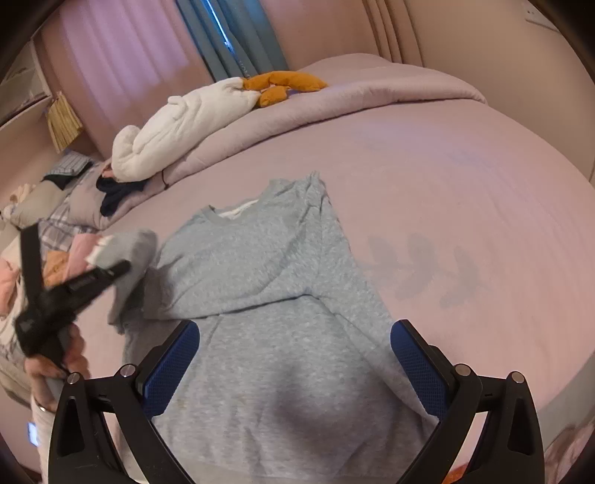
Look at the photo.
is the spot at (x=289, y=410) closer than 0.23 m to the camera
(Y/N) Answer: Y
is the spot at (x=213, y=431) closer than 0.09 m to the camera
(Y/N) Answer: N
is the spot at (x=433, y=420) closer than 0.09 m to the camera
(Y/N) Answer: N
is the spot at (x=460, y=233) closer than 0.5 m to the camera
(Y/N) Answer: Y
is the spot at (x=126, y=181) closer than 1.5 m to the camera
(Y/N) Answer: Y
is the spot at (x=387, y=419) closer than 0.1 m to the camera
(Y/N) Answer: N
